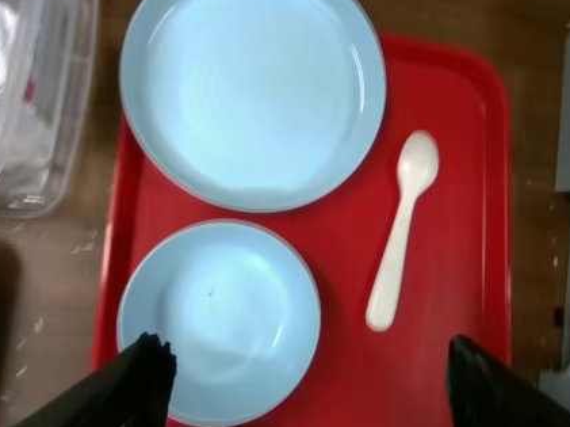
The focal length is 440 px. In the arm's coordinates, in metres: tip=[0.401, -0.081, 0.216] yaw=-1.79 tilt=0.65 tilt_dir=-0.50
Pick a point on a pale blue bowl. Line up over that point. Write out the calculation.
Pale blue bowl: at (218, 323)
Where the gripper would land: (242, 299)
Offset right in the image ≈ -0.016 m
Offset up in the image ≈ -0.016 m
Image right, in the arm's axes = (cos(yaw), sin(yaw)) = (cos(-1.79), sin(-1.79)) = (-0.217, -0.976)
Image up, in the arm's axes = (-sin(yaw), cos(yaw)) = (0.976, -0.217)
Move = offset right × image right + offset up × image up = -0.016 × (-0.217, -0.976) + (-0.016) × (0.976, -0.217) = (-0.012, 0.019) m
Target = tip + move = (0.401, -0.081) + (-0.012, 0.019) = (0.389, -0.062) m
Length of the move = √((-0.012)² + 0.019²) = 0.022 m
Lined up already (within 0.02 m)? 0.022 ≥ 0.02, so no
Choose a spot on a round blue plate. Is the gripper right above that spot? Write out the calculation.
Round blue plate: at (252, 79)
Where the gripper would land: (242, 299)
Offset right in the image ≈ 0.001 m
Offset up in the image ≈ 0.161 m
Image right, in the arm's axes = (cos(yaw), sin(yaw)) = (cos(-1.79), sin(-1.79)) = (-0.217, -0.976)
Image up, in the arm's axes = (-sin(yaw), cos(yaw)) = (0.976, -0.217)
Move = offset right × image right + offset up × image up = 0.001 × (-0.217, -0.976) + 0.161 × (0.976, -0.217) = (0.157, -0.036) m
Target = tip + move = (0.401, -0.081) + (0.157, -0.036) = (0.558, -0.117) m
Length of the move = √(0.157² + (-0.036)²) = 0.161 m
Lined up (within 0.02 m)? 0.161 ≥ 0.02, so no
